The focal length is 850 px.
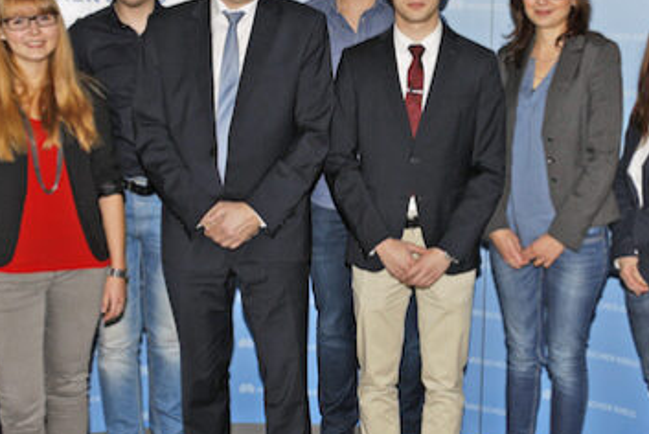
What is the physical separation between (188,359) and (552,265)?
1345mm

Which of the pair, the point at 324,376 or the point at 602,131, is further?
the point at 324,376

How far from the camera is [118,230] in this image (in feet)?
9.68

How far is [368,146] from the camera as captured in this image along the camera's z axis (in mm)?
2998

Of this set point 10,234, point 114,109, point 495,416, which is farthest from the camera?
point 495,416

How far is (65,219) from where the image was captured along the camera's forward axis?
276 centimetres

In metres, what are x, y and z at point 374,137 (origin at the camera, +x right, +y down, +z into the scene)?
(0.17, -0.28, 2.99)

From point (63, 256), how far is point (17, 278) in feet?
0.51

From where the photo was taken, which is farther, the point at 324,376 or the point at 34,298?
the point at 324,376

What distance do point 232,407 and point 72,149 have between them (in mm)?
1991

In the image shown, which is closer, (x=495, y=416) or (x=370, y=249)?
(x=370, y=249)

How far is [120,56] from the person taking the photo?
3.25m

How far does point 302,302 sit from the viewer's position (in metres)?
3.03

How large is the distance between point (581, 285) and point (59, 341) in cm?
182

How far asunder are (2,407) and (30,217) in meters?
0.66

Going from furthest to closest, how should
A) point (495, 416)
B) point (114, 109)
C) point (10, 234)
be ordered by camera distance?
point (495, 416) → point (114, 109) → point (10, 234)

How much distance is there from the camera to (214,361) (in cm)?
304

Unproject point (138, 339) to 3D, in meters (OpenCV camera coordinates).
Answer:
(-0.76, 0.50, 3.47)

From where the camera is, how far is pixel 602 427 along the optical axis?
3.81m

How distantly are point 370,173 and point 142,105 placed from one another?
0.82 meters

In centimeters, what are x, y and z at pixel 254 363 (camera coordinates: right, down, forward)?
(-35, 73, 426)

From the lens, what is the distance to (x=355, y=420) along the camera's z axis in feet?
12.5

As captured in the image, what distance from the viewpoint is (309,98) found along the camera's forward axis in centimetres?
293
